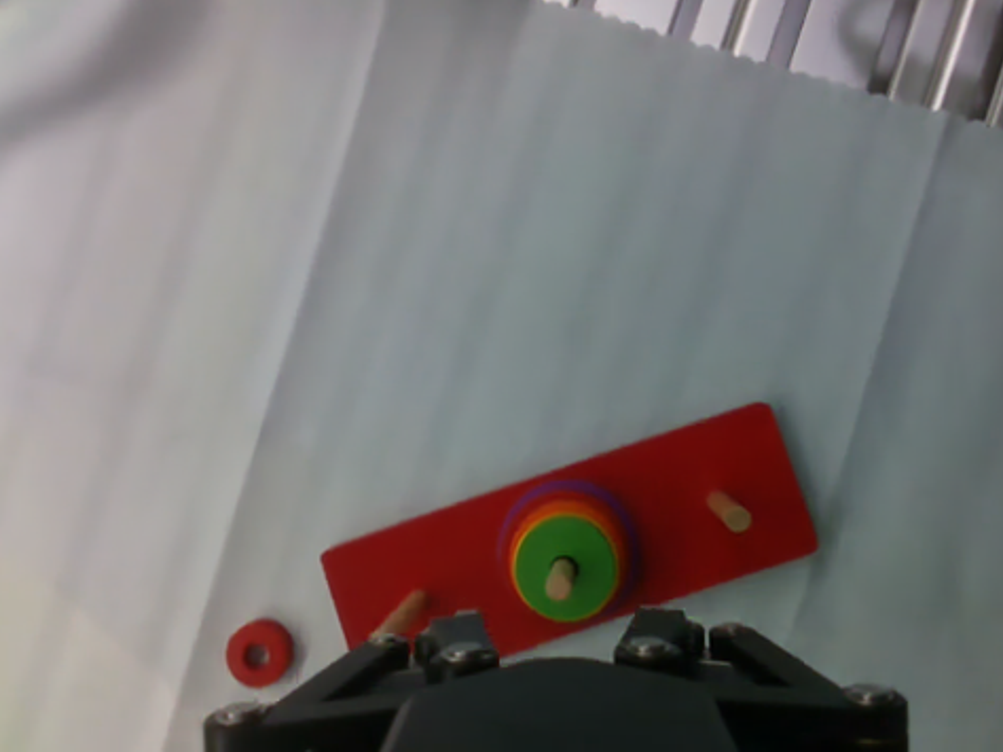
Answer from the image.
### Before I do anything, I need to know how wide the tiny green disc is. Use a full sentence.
A grasp on the tiny green disc requires a jaw opening of about 3.4 cm.

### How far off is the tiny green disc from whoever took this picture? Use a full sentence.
Relative to the camera, the tiny green disc sits at a depth of 32.4 cm.

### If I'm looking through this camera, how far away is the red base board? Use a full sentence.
Looking through the camera, the red base board is about 35.8 cm away.

